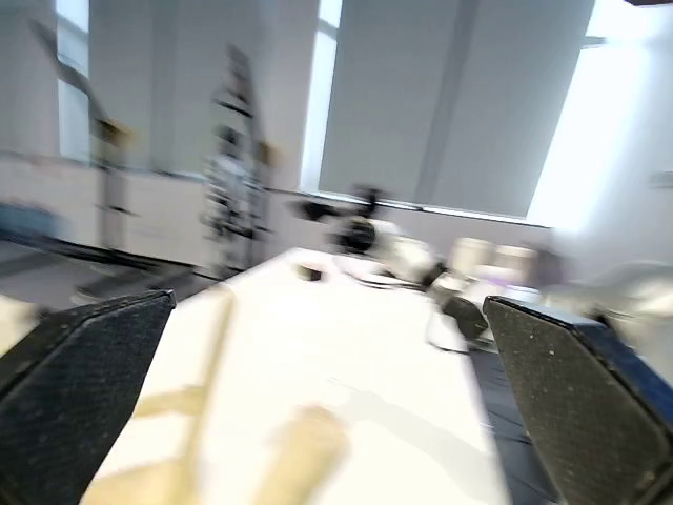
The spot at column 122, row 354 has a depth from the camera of 73 mm.
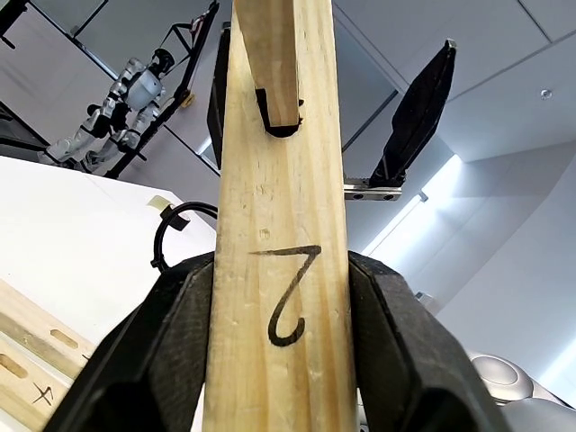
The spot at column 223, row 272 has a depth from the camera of 84 mm.
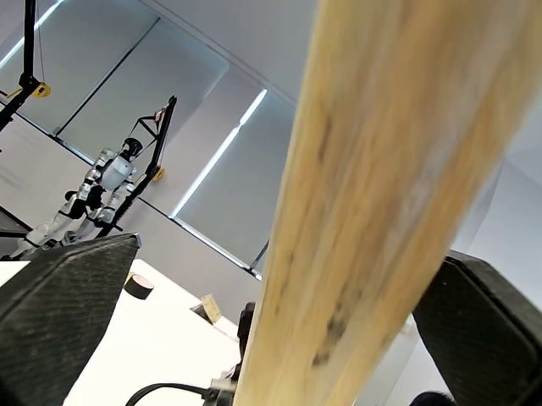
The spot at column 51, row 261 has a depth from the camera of 59 mm.
